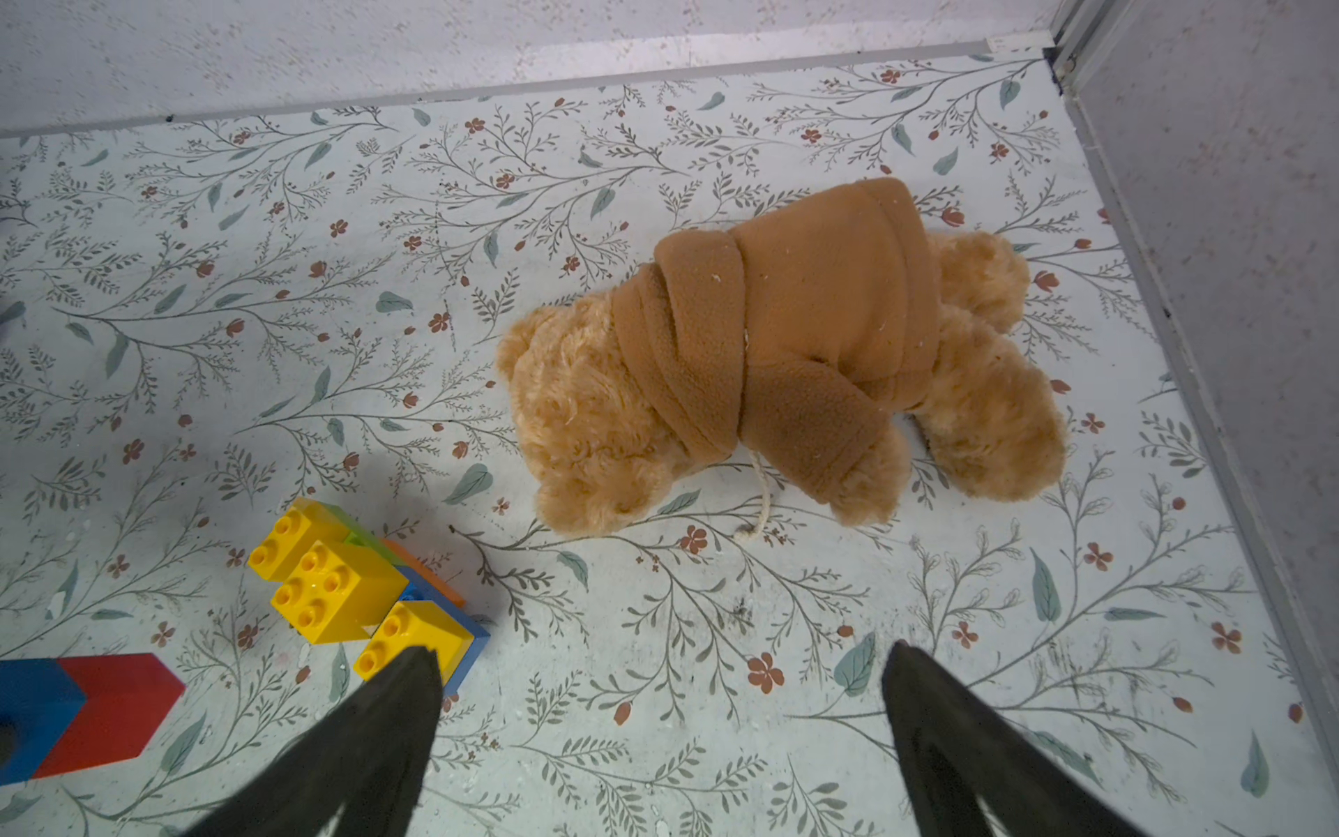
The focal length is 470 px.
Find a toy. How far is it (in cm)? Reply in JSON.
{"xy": [792, 326], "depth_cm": 20.8}
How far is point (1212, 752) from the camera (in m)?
0.228
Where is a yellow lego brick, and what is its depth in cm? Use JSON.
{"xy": [309, 524], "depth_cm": 24.0}
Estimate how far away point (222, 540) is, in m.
0.314
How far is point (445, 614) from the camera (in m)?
0.242
